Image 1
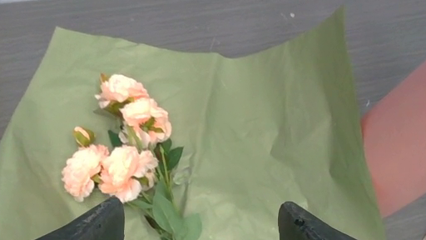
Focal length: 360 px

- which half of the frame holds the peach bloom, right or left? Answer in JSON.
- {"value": "left"}
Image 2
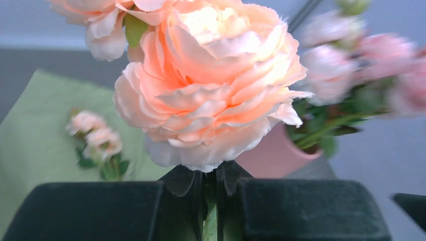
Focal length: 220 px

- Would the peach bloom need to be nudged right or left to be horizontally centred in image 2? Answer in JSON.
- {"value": "right"}
